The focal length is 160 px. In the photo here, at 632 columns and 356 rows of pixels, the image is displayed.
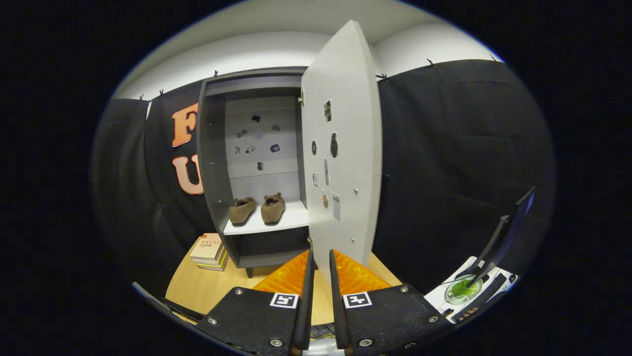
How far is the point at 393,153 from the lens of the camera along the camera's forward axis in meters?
1.000

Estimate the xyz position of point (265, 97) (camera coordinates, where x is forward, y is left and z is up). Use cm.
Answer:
(66.6, 27.6, 49.8)

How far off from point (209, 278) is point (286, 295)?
0.828 meters

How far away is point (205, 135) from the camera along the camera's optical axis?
1.382ft

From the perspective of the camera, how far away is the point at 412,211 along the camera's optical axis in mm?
953

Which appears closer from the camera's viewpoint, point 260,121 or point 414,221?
point 260,121

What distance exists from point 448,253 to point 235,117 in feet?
4.935

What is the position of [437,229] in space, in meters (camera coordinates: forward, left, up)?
(0.780, -0.727, -0.318)

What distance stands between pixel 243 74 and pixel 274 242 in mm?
820

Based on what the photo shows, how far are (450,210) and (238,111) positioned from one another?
1.295 m

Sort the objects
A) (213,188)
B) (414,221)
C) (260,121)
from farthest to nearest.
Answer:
1. (414,221)
2. (260,121)
3. (213,188)

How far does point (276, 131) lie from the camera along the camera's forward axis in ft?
2.416

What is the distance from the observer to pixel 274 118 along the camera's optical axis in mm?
716

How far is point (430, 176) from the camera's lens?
80.7 cm

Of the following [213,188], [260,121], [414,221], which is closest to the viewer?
[213,188]

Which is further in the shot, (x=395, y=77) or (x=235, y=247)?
(x=395, y=77)

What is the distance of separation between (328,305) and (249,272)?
408 mm

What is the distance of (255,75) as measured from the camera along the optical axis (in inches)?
15.17

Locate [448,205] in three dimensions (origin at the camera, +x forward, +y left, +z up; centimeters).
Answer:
(71.7, -73.5, -13.8)

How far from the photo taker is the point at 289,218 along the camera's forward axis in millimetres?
626

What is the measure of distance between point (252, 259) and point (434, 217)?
1029 millimetres

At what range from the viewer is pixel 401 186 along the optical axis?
39.85 inches

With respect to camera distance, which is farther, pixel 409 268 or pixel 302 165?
pixel 409 268
